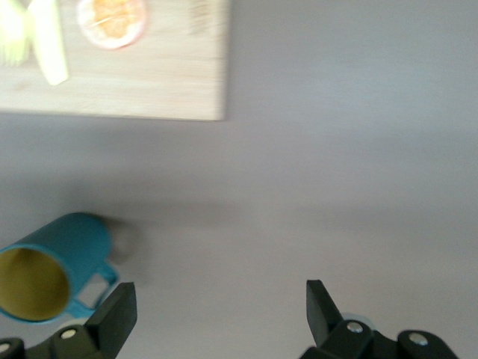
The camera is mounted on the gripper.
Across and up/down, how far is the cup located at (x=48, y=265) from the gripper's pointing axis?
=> Left: 20.8 centimetres and down: 5.7 centimetres
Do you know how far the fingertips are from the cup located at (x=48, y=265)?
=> Roughly 26.9 centimetres
